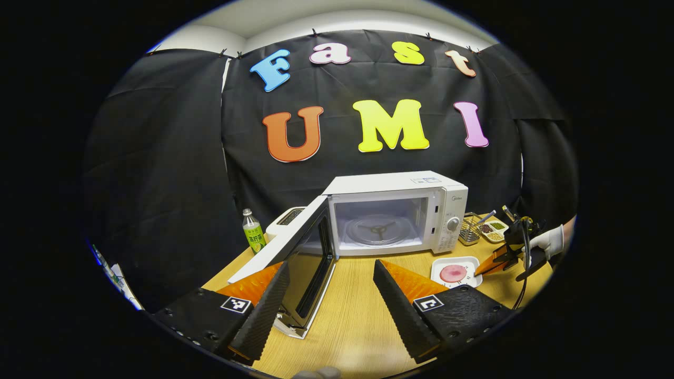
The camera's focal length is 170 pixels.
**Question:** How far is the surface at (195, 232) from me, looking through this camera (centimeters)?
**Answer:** The camera is 55.6 centimeters from the surface at (195, 232).

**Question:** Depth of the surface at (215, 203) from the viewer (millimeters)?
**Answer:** Approximately 653 millimeters.

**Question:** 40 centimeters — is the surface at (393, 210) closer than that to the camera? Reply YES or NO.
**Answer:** NO

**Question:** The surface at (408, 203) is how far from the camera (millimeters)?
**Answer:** About 564 millimeters from the camera.

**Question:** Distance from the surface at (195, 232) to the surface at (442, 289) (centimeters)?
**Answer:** Around 88.4 centimeters.

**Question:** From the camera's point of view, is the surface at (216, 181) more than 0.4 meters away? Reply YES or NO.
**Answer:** YES

